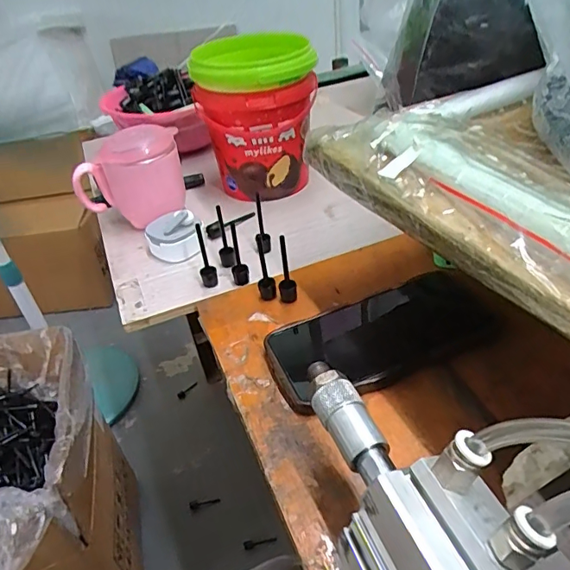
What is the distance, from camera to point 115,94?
0.710 meters

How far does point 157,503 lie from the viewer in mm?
1045

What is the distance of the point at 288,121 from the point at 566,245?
366mm

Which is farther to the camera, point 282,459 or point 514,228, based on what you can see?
point 282,459

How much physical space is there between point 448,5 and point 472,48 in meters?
0.041

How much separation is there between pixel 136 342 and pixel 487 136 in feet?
4.061

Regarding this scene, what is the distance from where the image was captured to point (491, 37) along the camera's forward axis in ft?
1.311

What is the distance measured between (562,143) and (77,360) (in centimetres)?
74.8

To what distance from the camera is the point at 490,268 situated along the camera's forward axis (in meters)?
0.223

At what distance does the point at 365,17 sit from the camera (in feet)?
2.243

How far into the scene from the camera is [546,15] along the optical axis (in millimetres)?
277

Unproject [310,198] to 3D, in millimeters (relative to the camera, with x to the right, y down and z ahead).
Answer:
(30, -101, 573)

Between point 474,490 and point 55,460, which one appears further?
point 55,460

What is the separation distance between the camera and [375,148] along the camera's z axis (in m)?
0.311

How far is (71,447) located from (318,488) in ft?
1.563

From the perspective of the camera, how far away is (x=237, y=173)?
55.0cm

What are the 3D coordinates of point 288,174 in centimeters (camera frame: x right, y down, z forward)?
(0.4, -12.7, 56.1)

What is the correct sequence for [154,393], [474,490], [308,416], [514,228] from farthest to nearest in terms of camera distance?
[154,393] > [308,416] > [514,228] > [474,490]

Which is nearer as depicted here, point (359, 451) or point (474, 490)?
point (474, 490)

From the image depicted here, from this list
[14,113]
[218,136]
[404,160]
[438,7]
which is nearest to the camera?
[404,160]

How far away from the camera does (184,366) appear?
1370mm

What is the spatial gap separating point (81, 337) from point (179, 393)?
34.0 centimetres

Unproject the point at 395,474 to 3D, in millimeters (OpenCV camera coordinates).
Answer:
(43, 73, 190)
